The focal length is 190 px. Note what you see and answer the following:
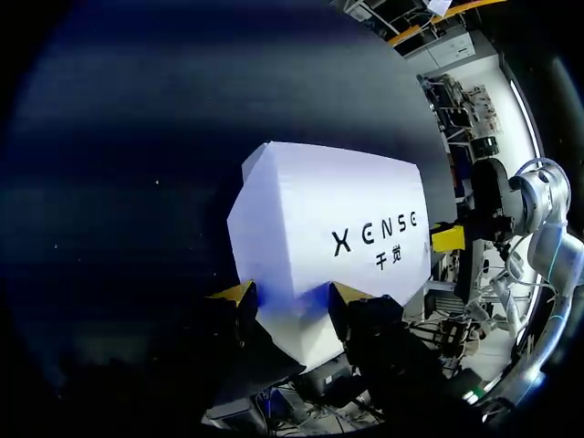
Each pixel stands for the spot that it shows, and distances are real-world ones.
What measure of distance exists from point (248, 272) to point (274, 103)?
0.453ft

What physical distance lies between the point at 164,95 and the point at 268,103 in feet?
0.29

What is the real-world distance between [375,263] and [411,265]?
0.222 feet

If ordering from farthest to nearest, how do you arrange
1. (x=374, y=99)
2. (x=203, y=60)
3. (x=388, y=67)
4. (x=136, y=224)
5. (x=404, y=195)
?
1. (x=388, y=67)
2. (x=374, y=99)
3. (x=404, y=195)
4. (x=203, y=60)
5. (x=136, y=224)

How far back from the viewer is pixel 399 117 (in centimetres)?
28.2

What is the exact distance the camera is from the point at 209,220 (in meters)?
0.12

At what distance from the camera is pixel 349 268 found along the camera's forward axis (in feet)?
0.39

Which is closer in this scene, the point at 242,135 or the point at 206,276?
the point at 206,276

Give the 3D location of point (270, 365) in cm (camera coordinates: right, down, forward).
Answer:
(-1.9, 12.5, 12.3)

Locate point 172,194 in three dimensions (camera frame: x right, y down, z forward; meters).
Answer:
(-0.077, -0.013, 0.104)

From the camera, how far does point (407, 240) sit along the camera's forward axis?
0.532 feet

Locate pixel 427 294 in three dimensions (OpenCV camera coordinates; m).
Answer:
(1.167, 0.694, 1.279)

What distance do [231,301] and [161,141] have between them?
11.0 centimetres

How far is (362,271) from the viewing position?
0.13m

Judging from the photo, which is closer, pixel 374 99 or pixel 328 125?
pixel 328 125

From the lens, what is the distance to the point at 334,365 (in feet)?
2.43

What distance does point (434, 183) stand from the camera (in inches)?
13.44

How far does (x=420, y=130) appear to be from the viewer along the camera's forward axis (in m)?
0.34

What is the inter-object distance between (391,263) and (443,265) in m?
2.13

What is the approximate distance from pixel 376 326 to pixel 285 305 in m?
0.06

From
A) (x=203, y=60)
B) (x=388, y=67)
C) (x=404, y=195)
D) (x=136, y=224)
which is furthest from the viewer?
(x=388, y=67)

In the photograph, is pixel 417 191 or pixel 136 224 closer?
pixel 136 224

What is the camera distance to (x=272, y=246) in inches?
4.09
